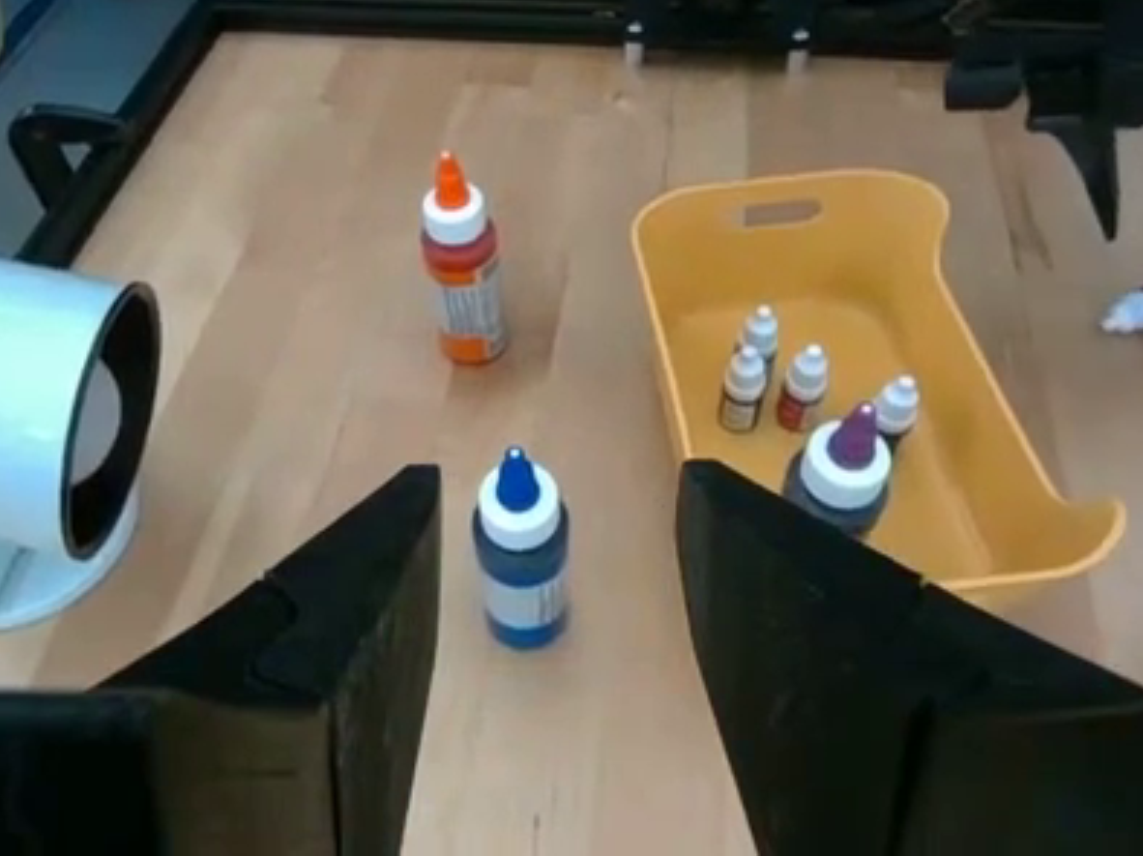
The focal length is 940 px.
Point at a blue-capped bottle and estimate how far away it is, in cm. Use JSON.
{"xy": [517, 520], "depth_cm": 31.4}
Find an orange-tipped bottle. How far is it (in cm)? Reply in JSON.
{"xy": [459, 242], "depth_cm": 41.7}
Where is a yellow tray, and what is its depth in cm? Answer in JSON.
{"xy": [813, 245], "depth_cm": 45.6}
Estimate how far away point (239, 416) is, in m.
0.469
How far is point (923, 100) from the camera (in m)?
0.591
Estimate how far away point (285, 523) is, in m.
0.427
